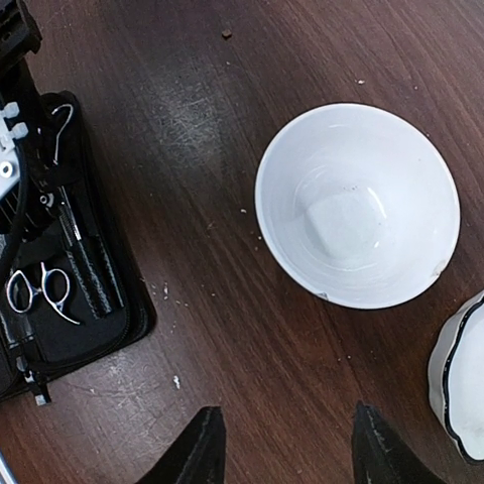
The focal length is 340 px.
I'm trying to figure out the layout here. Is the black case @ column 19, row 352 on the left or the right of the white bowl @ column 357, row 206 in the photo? Left
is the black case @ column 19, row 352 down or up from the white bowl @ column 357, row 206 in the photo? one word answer Down
